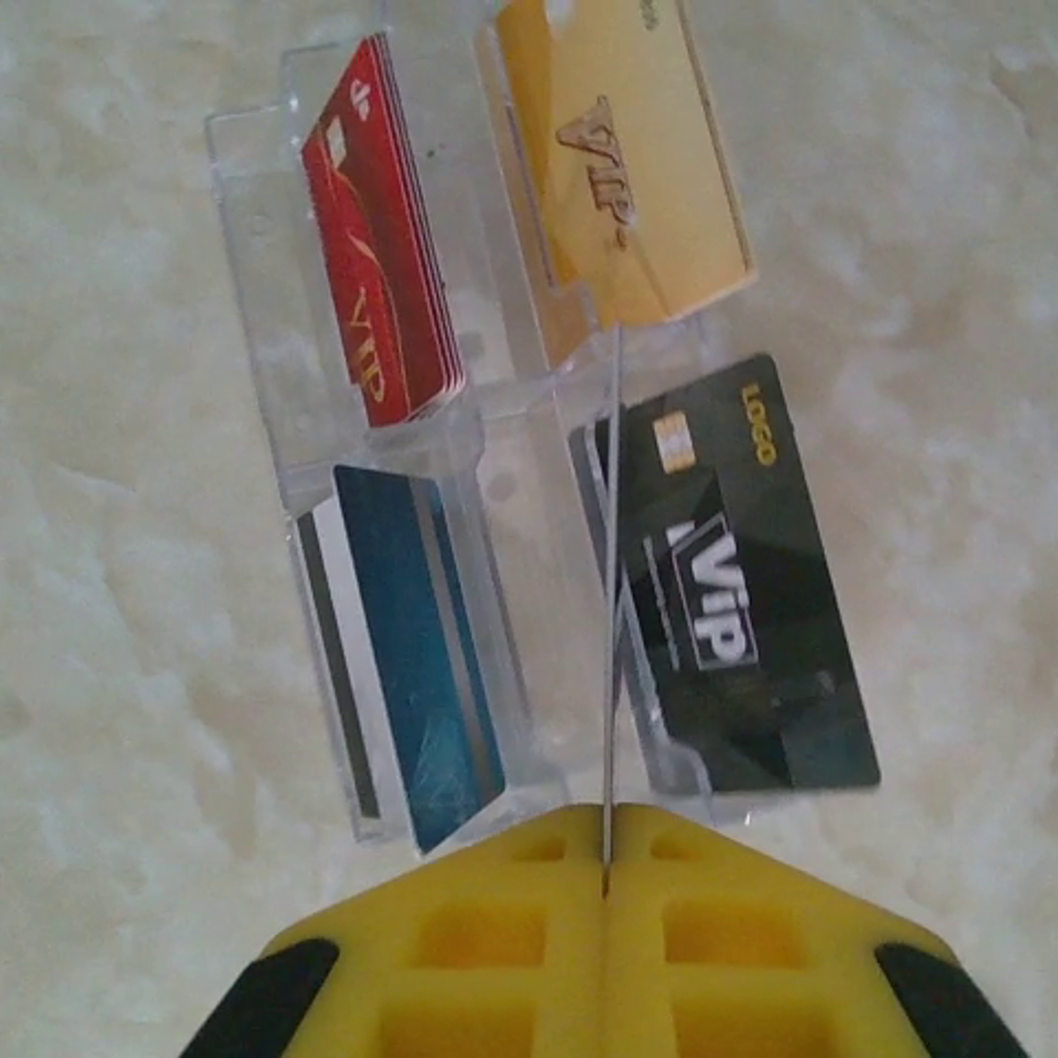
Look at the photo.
Q: Check the length of the black card near [737, 622].
A: Approx. 0.083 m
Q: Measure the straight-line distance from the red card near [380, 258] to the black card near [737, 622].
A: Approx. 0.120 m
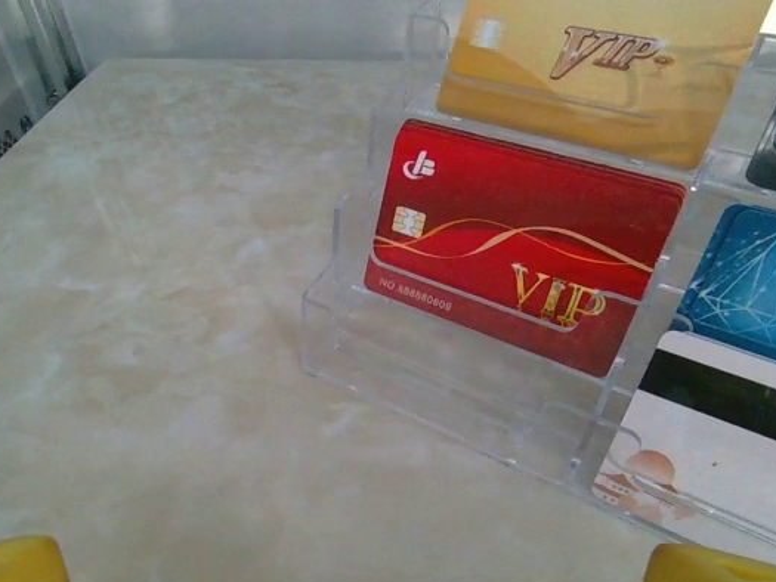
Q: Check the length of the red card near [513, 242].
A: Approx. 0.081 m
Q: Measure the straight-line distance from the blue card near [757, 299] to the red card near [513, 242].
A: Approx. 0.063 m
